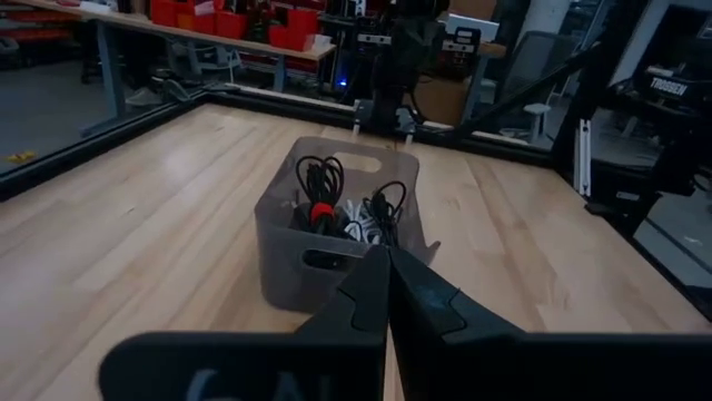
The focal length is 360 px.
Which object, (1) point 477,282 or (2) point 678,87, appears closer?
(1) point 477,282

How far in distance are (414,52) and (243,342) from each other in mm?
525

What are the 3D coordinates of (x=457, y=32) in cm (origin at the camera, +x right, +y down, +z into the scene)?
(14.7, -25.3, 53.2)

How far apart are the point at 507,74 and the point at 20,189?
301.9 centimetres

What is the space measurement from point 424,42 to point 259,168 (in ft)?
0.94

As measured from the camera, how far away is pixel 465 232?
44.7cm

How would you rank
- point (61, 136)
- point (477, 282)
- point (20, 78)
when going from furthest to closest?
1. point (20, 78)
2. point (61, 136)
3. point (477, 282)

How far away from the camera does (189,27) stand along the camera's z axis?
2.02 metres

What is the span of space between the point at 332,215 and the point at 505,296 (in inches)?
7.33

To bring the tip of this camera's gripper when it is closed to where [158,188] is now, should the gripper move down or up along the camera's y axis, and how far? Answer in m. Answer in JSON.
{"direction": "up", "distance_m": 0.036}

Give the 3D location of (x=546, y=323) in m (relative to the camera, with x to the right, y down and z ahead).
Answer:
(0.171, 0.109, 0.325)

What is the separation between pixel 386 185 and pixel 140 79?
3.35 meters

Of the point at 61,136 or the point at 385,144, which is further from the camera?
the point at 61,136

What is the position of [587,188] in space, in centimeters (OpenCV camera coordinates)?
(41.6, -2.7, 64.8)

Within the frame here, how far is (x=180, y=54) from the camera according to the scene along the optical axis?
2926 mm

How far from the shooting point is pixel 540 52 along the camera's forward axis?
102.92 inches

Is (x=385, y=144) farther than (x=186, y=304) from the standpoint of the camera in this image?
Yes

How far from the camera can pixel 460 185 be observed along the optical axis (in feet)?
1.90

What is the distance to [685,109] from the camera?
69.3cm

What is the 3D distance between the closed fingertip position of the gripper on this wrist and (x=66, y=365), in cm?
22.8

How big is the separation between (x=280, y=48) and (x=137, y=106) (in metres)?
1.55

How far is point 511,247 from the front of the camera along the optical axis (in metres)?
0.43

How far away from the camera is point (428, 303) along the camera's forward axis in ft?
0.23

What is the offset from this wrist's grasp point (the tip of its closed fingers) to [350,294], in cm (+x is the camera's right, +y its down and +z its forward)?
(-1.2, -0.1, -3.6)

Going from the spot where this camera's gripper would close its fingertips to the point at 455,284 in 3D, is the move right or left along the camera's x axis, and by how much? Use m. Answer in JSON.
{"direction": "right", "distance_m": 0.085}

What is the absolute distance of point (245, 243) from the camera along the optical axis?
1.148 feet

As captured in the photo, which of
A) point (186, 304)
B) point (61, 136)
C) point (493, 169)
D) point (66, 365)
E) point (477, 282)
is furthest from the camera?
point (61, 136)
